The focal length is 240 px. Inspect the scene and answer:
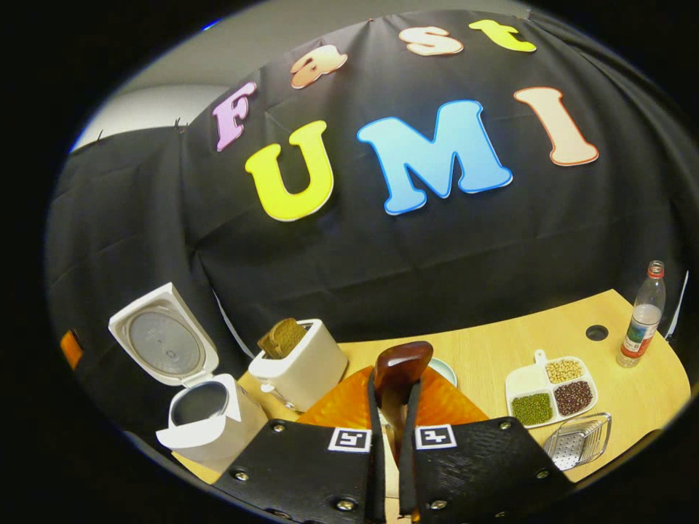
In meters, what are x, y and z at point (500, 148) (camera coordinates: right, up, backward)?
(0.352, 0.324, -0.422)

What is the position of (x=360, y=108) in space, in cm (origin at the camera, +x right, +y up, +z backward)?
(0.8, 48.5, -52.3)

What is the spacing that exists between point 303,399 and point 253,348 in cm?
57.6

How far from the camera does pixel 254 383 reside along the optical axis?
570 millimetres

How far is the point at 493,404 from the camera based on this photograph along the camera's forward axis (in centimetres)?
25.9

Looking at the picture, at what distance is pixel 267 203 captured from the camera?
27.52 inches

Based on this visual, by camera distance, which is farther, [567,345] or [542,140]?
[542,140]

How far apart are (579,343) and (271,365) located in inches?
23.61

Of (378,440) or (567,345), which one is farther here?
(567,345)

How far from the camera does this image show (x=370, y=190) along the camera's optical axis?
0.580m

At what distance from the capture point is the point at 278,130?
62.6 cm

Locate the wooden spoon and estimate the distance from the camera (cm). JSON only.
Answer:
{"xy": [400, 371], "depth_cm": 9.4}

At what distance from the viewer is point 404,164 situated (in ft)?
1.730

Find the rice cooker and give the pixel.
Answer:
(202,414)

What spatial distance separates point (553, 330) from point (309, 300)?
0.683 metres

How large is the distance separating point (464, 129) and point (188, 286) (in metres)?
1.141

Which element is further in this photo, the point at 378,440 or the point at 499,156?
the point at 499,156

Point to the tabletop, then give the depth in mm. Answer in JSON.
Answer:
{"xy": [490, 356], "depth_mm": 371}

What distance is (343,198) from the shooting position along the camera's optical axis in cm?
61.2

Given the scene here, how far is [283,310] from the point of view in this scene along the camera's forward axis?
2.616 ft

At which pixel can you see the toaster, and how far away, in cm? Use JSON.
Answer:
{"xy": [301, 364], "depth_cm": 42.4}
